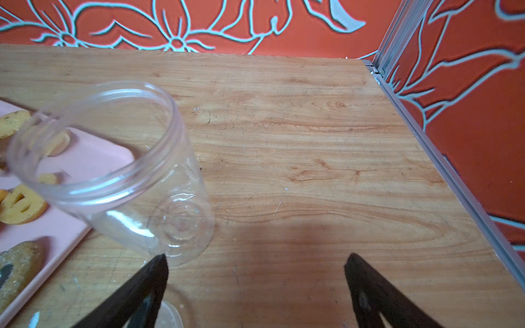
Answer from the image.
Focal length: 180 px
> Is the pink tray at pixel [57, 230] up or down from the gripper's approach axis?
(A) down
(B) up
A
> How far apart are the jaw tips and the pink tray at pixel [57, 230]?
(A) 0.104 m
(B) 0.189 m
B
